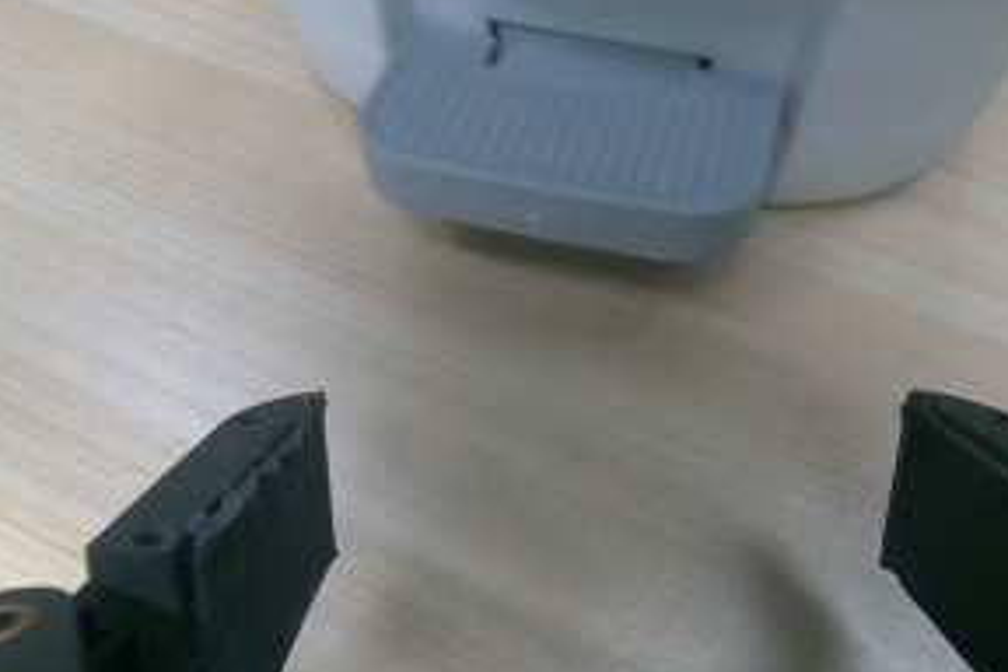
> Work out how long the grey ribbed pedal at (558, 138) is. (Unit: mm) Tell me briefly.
Looks like 68 mm.
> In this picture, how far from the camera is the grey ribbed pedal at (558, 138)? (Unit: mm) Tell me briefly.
The depth is 125 mm.
